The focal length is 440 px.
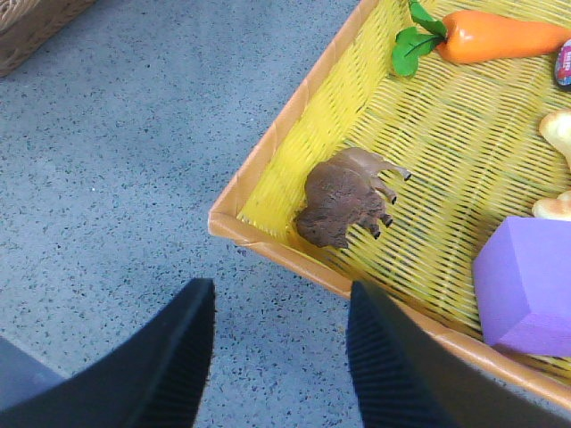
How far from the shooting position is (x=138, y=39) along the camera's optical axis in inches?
15.60

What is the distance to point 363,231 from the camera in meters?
0.298

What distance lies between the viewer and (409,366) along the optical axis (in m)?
0.070

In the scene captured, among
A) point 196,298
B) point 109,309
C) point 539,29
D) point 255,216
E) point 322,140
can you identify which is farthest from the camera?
point 539,29

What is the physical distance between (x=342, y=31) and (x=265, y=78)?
98mm

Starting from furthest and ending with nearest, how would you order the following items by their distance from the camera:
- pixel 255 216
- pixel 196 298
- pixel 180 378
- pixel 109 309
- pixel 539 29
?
pixel 539 29
pixel 109 309
pixel 255 216
pixel 196 298
pixel 180 378

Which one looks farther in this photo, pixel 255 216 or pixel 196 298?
pixel 255 216

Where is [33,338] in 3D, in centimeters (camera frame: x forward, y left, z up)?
(26.9, 15.1, -8.2)

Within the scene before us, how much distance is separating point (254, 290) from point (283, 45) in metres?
0.236

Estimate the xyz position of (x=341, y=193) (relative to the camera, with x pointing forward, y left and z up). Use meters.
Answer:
(0.279, -0.037, 0.006)

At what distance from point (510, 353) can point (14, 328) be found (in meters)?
0.301

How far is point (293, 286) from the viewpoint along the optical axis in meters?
0.293

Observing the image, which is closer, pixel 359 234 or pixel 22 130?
pixel 359 234

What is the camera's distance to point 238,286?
0.290 metres

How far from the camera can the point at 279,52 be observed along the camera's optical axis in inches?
15.85

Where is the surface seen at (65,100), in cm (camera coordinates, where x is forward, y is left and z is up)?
(35.8, 17.5, 8.4)

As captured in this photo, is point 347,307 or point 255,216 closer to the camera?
point 255,216

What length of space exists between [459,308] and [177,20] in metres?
0.344

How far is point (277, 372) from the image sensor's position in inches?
10.48

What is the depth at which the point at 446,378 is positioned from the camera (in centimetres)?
6.5

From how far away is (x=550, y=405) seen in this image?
0.247 metres

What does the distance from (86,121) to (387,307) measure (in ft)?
1.062

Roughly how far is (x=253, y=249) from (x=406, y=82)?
0.787ft
